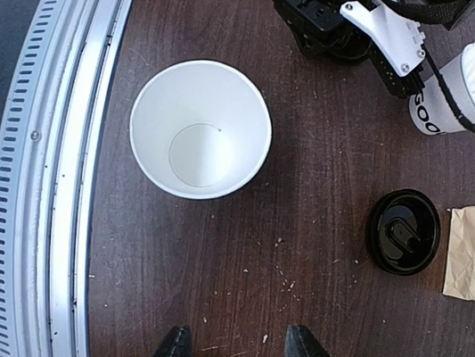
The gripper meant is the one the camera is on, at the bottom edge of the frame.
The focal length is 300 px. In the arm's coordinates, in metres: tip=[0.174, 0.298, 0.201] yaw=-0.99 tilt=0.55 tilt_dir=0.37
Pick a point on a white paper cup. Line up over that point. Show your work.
White paper cup: at (200, 120)
Spot straight below the gripper: (211, 263)
Offset right in the picture ≈ -0.012 m
Offset up in the picture ≈ 0.133 m
Picture right, in the arm's axes = (cos(yaw), sin(yaw)) = (cos(-0.99), sin(-0.99)) = (0.549, -0.836)
Picture up, in the arm's axes = (-sin(yaw), cos(yaw)) = (0.836, 0.549)
Move = offset right * picture right + offset up * picture up = -0.012 * (0.549, -0.836) + 0.133 * (0.836, 0.549) = (0.105, 0.083) m
New position = tip + move = (0.174, 0.298) + (0.105, 0.083) = (0.279, 0.381) m
Distance to move = sqrt(0.105^2 + 0.083^2) = 0.134 m
Lined up before moving (within 0.02 m)? 0.134 >= 0.02, so no
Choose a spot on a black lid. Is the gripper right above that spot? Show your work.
Black lid: at (404, 224)
Spot straight below the gripper: (211, 263)
Offset right in the picture ≈ 0.203 m
Offset up in the picture ≈ 0.029 m
Picture right, in the arm's axes = (cos(yaw), sin(yaw)) = (cos(-0.99), sin(-0.99)) = (0.549, -0.836)
Picture up, in the arm's axes = (-sin(yaw), cos(yaw)) = (0.836, 0.549)
Move = offset right * picture right + offset up * picture up = 0.203 * (0.549, -0.836) + 0.029 * (0.836, 0.549) = (0.136, -0.154) m
New position = tip + move = (0.174, 0.298) + (0.136, -0.154) = (0.310, 0.144) m
Distance to move = sqrt(0.136^2 + (-0.154)^2) = 0.205 m
Lined up (within 0.02 m)? 0.205 >= 0.02, so no
